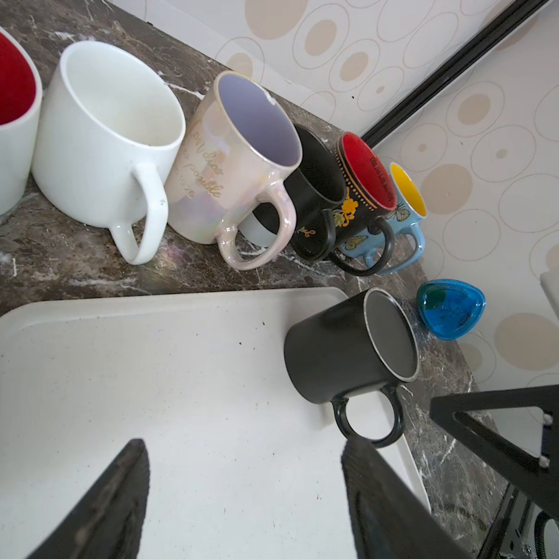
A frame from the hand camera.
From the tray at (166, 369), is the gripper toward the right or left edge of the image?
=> right
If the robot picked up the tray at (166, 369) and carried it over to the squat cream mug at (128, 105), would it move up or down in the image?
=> up
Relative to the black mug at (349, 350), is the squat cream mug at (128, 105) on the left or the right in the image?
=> left
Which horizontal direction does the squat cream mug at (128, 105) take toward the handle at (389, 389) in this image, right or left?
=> right
